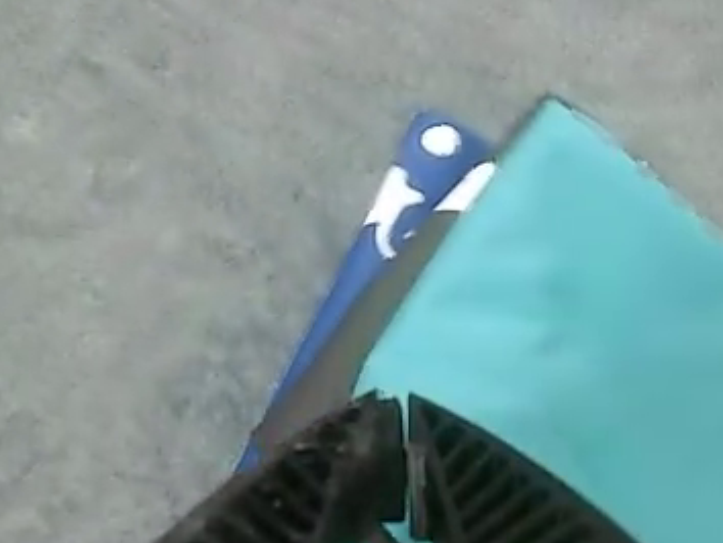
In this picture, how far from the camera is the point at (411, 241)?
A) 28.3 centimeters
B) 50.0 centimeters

A) 28.3 centimeters

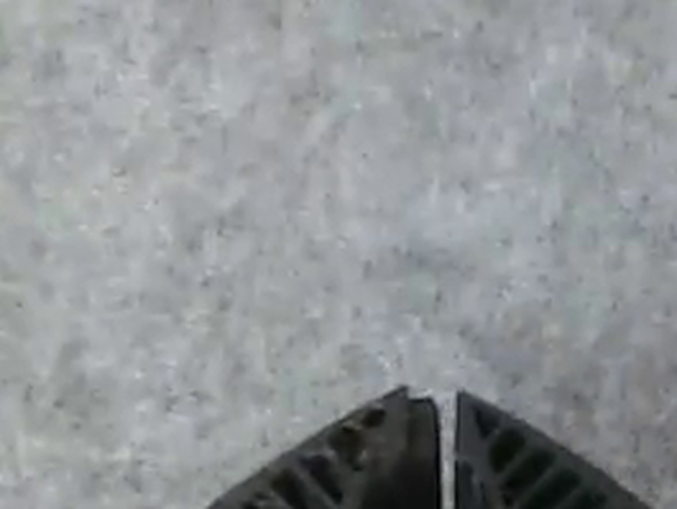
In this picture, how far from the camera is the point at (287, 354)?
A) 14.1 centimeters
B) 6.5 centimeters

A) 14.1 centimeters

